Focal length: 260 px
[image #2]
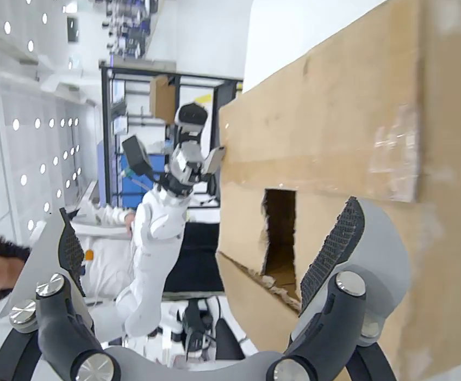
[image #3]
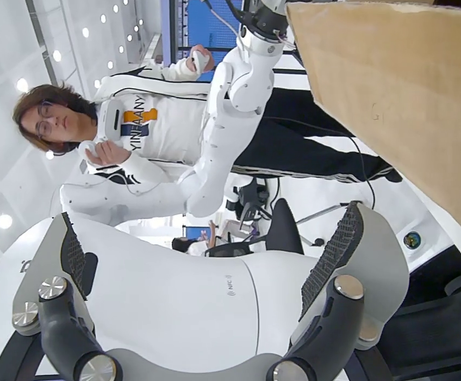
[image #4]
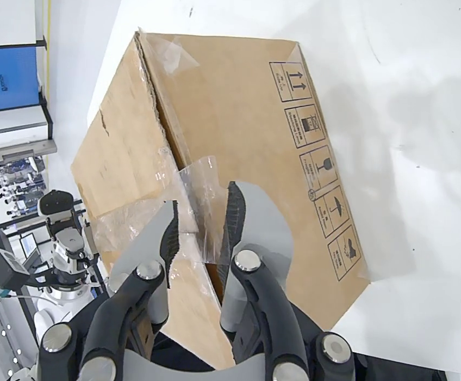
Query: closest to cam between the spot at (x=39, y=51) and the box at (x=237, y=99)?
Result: box at (x=237, y=99)
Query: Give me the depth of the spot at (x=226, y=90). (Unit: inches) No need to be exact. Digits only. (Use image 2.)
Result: 65
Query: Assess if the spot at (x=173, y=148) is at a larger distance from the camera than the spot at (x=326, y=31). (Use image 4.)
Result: nope
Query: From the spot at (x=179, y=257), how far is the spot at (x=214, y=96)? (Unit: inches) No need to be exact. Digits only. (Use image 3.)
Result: 12
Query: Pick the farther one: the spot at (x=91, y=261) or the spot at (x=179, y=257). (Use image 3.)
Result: spot at (x=179, y=257)
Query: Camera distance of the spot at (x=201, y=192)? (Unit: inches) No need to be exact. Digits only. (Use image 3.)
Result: 25
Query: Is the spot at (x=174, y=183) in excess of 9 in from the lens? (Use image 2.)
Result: yep
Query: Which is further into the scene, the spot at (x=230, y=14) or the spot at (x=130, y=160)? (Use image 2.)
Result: spot at (x=230, y=14)
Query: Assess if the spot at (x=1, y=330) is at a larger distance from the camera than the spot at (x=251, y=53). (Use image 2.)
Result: nope
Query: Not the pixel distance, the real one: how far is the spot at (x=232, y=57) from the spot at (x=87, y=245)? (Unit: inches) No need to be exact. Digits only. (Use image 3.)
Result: 16
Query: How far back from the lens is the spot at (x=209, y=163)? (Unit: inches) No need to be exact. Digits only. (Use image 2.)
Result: 17
